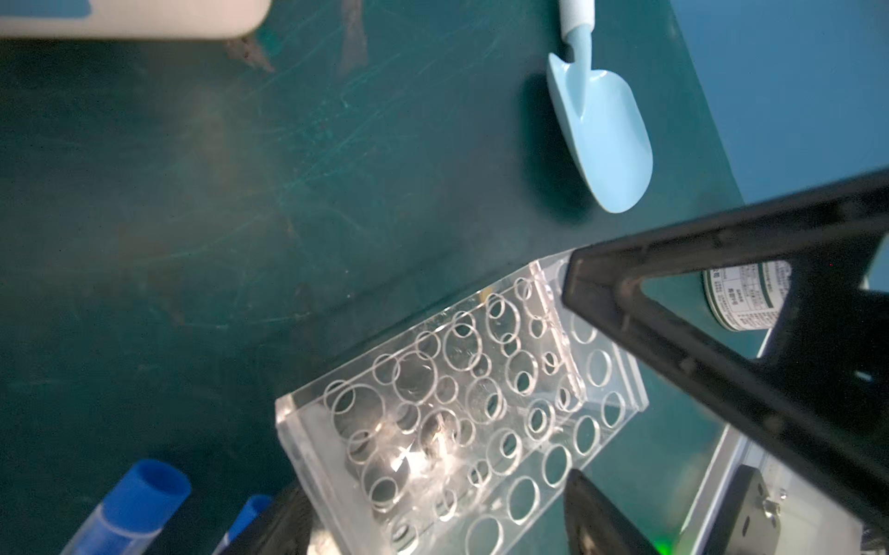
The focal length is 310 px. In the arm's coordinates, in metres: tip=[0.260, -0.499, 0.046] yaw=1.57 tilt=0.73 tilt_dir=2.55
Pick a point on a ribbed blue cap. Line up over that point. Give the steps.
Ribbed blue cap: at (153, 488)
Where the gripper would land: (401, 457)
Error right in the picture ≈ -0.072 m
Error up in the picture ≈ 0.004 m
Picture right, in the arm's axes = (cos(yaw), sin(yaw)) = (cos(1.57), sin(1.57)) = (0.001, 1.000)
Picture up, in the arm's axes = (-sin(yaw), cos(yaw)) = (-1.000, 0.001)
Move = error right × picture right + error up × picture up = -0.072 × (0.001, 1.000) + 0.004 × (-1.000, 0.001) = (-0.004, -0.072) m
Target = tip + move = (0.260, -0.499) + (-0.004, -0.072) = (0.256, -0.571) m
Distance to move = √((-0.004)² + (-0.072)²) = 0.072 m
Already lined up (within 0.02 m)? 0.072 ≥ 0.02, so no
